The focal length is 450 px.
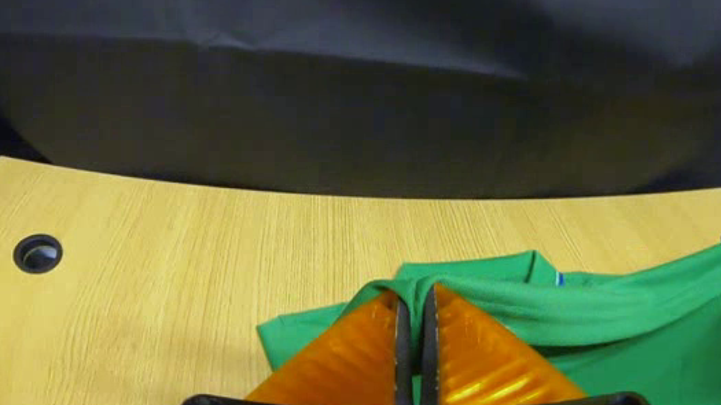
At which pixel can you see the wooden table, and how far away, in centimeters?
(127, 299), 31.9 centimeters

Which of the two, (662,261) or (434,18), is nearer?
(434,18)

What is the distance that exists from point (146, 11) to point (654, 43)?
1.605ft

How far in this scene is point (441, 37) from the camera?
340mm

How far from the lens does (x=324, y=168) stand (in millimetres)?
438

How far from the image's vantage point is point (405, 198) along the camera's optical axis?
47.6 cm

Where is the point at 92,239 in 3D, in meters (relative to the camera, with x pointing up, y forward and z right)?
(-0.053, 0.361, -0.252)

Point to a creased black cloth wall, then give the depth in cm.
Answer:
(319,13), 32.4 cm

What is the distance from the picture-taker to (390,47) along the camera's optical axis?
0.345 m

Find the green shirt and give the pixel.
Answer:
[648,334]

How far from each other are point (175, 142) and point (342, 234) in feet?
0.637

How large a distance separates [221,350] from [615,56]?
455 mm

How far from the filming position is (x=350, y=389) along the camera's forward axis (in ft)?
0.316

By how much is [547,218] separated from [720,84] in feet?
0.934

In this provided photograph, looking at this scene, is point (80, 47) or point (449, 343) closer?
point (449, 343)

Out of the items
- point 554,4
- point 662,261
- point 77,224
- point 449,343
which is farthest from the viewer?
point 662,261

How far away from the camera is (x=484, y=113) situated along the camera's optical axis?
1.302 ft

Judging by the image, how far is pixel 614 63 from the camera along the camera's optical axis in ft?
1.179

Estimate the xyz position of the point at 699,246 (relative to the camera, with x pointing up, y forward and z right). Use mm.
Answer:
(-87, 425, 408)

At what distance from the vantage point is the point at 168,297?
0.331 m
